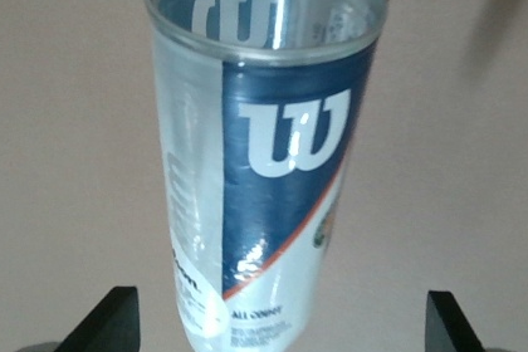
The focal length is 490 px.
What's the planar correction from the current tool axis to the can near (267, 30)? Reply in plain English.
Go 1 centimeter left and 10 centimeters up.
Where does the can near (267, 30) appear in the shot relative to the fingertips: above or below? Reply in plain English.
In the shot, the can near (267, 30) is above the fingertips.
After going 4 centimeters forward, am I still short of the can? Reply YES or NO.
NO
